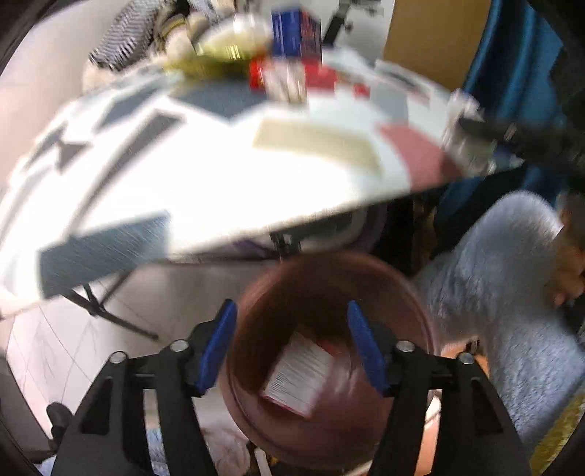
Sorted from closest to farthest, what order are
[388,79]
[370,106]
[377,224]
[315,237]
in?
[370,106], [388,79], [315,237], [377,224]

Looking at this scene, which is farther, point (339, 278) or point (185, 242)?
point (339, 278)

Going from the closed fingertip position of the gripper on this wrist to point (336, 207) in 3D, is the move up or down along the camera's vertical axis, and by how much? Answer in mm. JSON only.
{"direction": "up", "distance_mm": 54}

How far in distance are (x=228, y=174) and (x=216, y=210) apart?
0.93 inches

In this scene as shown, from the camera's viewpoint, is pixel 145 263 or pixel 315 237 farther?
pixel 315 237

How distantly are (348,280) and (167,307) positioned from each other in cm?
50.0

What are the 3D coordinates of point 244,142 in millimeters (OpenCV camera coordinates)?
(-30, -65, 132)

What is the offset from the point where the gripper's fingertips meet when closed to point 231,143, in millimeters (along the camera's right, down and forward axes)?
(-38, -99, 0)

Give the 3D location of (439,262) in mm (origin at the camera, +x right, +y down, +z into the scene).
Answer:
(246, 32, 315)

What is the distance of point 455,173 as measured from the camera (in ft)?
0.49

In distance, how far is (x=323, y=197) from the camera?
118mm

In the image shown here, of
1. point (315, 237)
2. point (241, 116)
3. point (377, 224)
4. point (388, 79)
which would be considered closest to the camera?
point (241, 116)

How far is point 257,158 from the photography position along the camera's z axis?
12.4 cm

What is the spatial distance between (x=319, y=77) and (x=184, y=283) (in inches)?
23.17

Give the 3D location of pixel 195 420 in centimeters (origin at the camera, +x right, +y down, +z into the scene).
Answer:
(-2.8, 5.2, 4.7)

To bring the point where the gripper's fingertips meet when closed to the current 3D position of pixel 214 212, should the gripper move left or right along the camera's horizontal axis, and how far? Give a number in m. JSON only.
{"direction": "left", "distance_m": 0.037}

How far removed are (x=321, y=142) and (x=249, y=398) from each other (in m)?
0.27

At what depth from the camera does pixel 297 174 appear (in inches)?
4.69

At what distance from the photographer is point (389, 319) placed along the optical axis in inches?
11.97

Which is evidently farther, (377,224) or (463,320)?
(377,224)

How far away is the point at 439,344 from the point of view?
0.21 metres

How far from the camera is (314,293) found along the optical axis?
0.35 metres

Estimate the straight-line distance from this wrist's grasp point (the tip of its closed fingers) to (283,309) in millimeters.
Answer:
234

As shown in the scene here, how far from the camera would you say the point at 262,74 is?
0.17 metres

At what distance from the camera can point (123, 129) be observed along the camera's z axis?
15.1 centimetres

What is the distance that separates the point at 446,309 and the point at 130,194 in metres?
0.38

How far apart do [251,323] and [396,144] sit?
25.3cm
